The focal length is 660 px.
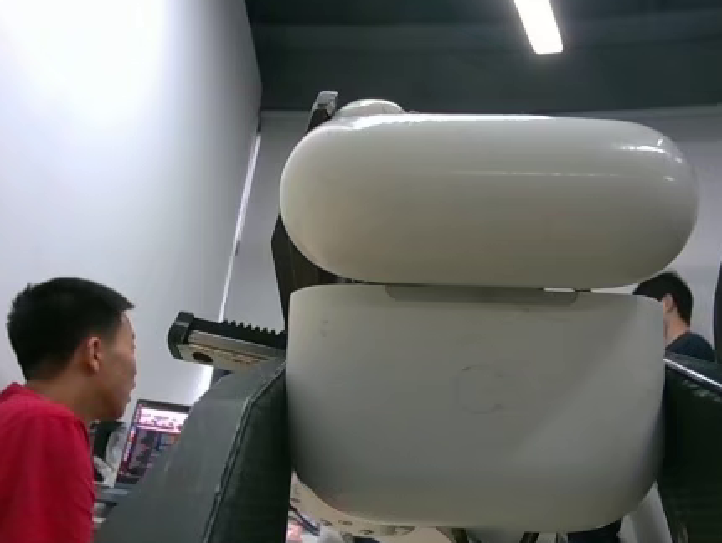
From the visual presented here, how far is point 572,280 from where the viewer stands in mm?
85

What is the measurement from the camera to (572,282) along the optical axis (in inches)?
3.34

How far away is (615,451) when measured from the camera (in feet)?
0.27

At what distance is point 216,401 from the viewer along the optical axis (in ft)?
0.28

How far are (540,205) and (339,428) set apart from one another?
3.9cm

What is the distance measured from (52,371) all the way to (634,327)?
1166 mm

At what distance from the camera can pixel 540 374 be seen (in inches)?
3.35

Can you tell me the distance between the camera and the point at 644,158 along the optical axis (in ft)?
0.26

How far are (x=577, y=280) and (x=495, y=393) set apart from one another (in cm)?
1.8

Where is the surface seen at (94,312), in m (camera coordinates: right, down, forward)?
(-0.455, 0.072, 1.135)

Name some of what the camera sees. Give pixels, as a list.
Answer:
- laptop [146,438]

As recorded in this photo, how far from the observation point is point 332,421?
88 mm

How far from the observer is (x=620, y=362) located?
0.279ft

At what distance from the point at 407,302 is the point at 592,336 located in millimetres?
25

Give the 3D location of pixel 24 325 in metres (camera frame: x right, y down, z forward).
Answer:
(-0.561, 0.093, 1.106)
